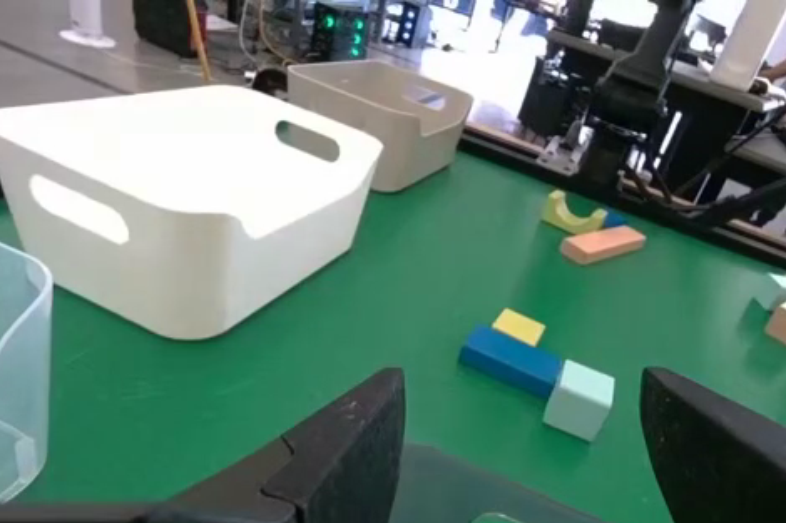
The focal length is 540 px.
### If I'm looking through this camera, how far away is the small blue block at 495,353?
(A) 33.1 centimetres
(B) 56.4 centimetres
(A) 33.1 centimetres

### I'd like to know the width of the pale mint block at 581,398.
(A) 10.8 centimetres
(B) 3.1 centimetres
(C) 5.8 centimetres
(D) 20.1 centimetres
(B) 3.1 centimetres

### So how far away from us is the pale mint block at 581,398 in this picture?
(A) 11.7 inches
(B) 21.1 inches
(A) 11.7 inches

